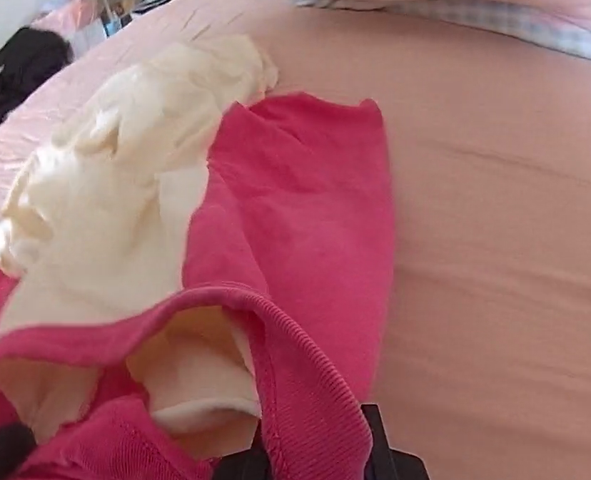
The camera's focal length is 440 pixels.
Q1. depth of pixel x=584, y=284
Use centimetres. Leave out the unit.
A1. 22.9

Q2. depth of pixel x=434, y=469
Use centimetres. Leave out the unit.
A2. 17.2

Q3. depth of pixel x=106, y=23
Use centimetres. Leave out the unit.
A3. 168.3

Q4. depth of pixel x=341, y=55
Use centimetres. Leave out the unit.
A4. 48.0

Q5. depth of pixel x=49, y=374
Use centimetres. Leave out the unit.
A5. 13.3

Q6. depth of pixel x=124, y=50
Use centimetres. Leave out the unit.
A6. 62.2

